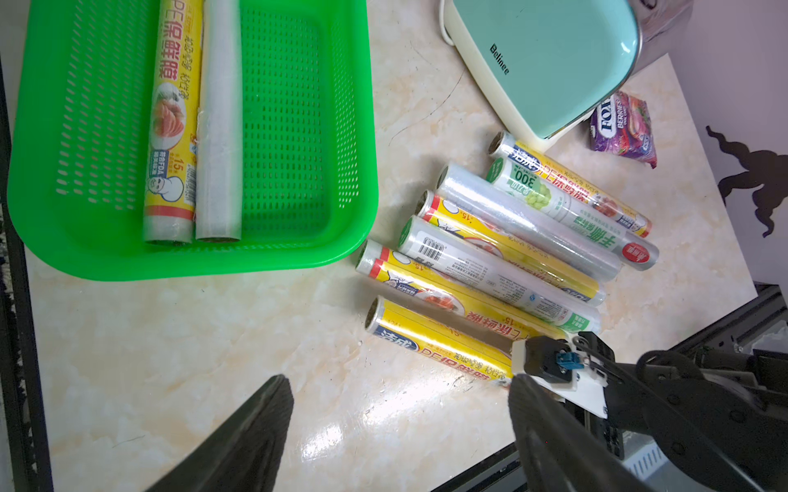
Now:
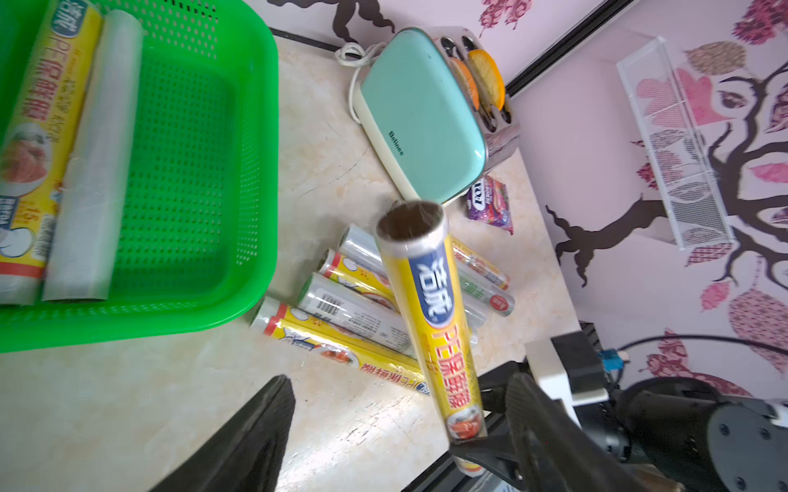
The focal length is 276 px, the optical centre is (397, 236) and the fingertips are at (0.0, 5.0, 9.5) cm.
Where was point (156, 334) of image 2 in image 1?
[278, 268]
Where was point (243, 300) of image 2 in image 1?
[349, 241]
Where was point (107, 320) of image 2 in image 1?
[241, 255]
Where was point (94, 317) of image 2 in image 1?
[232, 252]
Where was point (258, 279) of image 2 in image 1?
[361, 221]
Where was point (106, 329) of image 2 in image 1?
[241, 262]
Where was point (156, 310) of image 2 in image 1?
[277, 249]
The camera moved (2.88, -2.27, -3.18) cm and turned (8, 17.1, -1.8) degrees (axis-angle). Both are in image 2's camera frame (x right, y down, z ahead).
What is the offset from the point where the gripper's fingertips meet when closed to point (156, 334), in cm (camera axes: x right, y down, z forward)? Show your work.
Same point in image 1: (278, 268)
Lens distortion: small, but non-square pixels can throw off triangulation
Depth by eye ≈ 22.1 cm
Right of the camera ≈ -19.4 cm
Down from the camera ≈ 7.4 cm
From the fingertips = (right, down, depth) - fingertips = (-19.4, 7.4, 22.1) - (0.0, 5.0, 9.5) = (-19.4, 2.4, 12.6) cm
Would closing now pinch that exact spot? no
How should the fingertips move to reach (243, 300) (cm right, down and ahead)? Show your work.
Same point in image 1: (349, 241)
Lens distortion: small, but non-square pixels can throw off triangulation
Depth by eye ≈ 26.2 cm
Right of the camera ≈ -14.6 cm
Down from the camera ≈ 5.7 cm
From the fingertips = (right, down, depth) - fingertips = (-14.6, 5.7, 26.2) - (0.0, 5.0, 9.5) = (-14.6, 0.7, 16.7) cm
Would closing now pinch that exact spot? no
